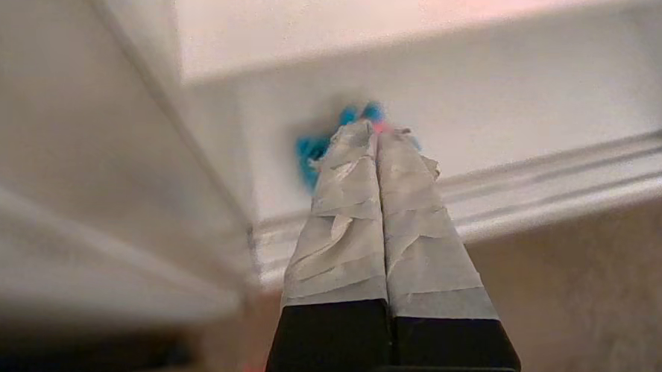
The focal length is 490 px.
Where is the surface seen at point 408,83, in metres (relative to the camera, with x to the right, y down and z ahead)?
(0.144, -0.192, 0.888)

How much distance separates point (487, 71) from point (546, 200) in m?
0.259

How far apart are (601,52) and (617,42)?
42 millimetres

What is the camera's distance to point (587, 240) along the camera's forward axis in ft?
2.868

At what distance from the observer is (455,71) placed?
89.4 centimetres

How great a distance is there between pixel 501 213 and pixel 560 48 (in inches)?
13.81

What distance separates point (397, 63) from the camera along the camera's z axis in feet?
2.949

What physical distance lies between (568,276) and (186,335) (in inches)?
26.36

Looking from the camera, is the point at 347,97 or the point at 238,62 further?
the point at 347,97

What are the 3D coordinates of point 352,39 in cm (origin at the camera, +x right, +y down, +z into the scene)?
(1.7, -11.7, 37.9)

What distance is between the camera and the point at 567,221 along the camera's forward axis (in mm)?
827

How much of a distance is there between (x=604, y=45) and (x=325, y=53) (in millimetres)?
765

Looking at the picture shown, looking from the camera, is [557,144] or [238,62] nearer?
[238,62]

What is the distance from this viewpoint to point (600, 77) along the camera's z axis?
0.887 metres

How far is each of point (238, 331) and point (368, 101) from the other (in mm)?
467

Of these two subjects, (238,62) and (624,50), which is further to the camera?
(624,50)

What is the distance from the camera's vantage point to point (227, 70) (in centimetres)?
37.3

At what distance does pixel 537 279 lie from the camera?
85.4 cm

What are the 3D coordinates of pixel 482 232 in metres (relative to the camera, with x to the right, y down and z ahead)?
(0.253, 0.077, 0.814)

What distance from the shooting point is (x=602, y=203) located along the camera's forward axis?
82.6 centimetres

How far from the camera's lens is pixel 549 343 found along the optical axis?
821mm
